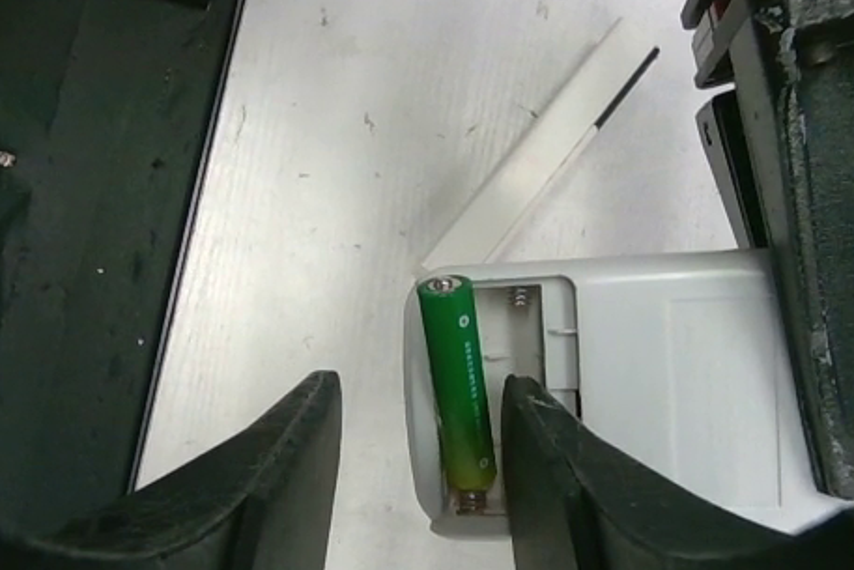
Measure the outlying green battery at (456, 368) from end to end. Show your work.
True size: about 4.6 cm
Edge pixels: (443, 278), (477, 511)
Size in the image = sqrt((477 - 443)^2 + (511 - 278)^2) = 235 px
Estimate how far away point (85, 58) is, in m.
0.317
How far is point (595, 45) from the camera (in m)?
0.361
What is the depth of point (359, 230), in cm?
33.2
